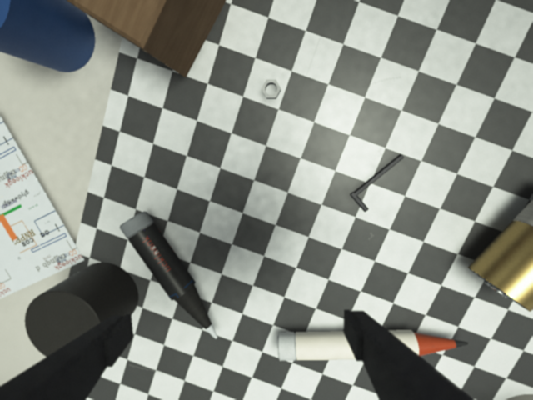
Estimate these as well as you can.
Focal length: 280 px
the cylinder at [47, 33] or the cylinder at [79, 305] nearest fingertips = the cylinder at [79, 305]
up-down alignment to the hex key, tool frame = up by 0.045 m
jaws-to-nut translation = right by 0.010 m, up by 0.097 m, forward by 0.073 m
